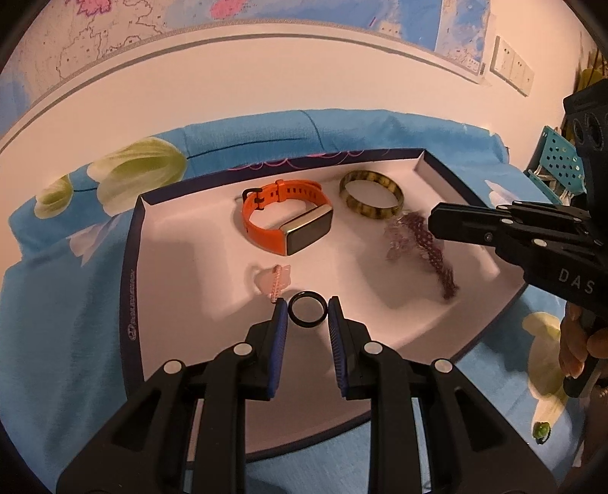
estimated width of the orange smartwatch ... 6cm
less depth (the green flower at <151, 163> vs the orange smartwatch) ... The orange smartwatch
